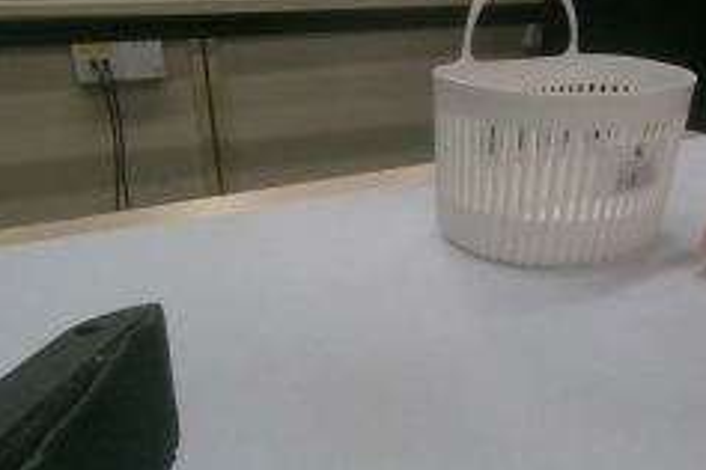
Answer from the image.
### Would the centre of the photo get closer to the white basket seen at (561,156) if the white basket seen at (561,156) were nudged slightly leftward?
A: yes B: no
A

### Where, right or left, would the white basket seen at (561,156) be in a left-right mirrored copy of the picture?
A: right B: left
B

